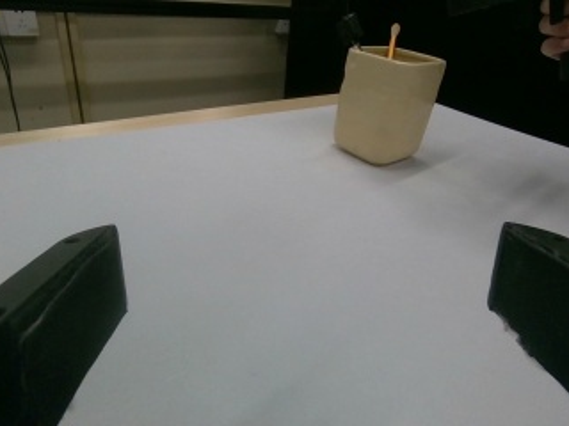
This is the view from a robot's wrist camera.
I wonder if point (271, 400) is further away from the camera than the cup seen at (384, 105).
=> no
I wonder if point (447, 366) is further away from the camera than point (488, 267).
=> no
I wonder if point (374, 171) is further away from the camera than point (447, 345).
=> yes
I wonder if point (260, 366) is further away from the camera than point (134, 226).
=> no
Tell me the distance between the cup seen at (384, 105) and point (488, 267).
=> 18.4 centimeters
